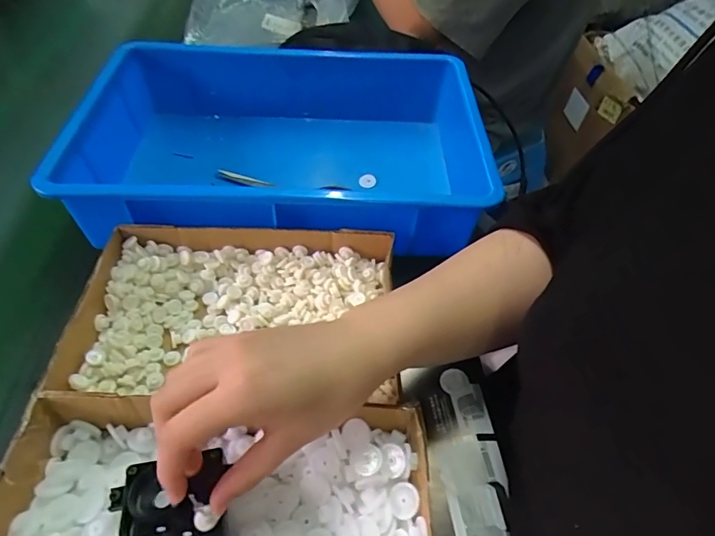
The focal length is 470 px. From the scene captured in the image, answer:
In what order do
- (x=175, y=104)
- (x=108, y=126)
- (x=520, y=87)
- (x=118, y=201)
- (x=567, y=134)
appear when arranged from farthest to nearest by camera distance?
(x=567, y=134) → (x=520, y=87) → (x=175, y=104) → (x=108, y=126) → (x=118, y=201)

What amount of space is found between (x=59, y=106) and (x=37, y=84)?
0.075 metres

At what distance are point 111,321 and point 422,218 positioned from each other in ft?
0.919

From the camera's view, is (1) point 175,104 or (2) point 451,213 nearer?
(2) point 451,213

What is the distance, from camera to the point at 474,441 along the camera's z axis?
1.187 ft

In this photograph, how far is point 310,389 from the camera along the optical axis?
0.259 m

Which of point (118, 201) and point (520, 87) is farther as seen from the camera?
point (520, 87)

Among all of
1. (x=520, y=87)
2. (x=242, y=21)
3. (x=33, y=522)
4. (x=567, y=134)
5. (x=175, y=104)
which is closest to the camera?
(x=33, y=522)

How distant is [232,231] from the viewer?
426 millimetres

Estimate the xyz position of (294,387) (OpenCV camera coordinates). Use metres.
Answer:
(-0.034, 0.065, 0.254)

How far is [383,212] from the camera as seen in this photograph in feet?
1.366

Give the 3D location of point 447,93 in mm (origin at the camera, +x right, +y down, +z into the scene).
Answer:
(113, -221, 590)

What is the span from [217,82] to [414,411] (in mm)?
452

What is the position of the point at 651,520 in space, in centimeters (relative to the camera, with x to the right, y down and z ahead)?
(16.5, 14.2, 26.2)

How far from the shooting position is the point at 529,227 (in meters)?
0.351

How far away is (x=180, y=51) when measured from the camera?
0.532 metres

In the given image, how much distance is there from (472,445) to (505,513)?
5.0 centimetres

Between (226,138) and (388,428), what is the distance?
420 mm

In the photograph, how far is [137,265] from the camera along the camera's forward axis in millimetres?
408

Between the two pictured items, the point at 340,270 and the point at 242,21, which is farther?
the point at 242,21

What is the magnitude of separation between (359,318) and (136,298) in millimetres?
216

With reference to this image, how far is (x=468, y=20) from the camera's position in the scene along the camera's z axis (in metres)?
0.647

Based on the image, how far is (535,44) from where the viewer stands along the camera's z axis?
0.723m
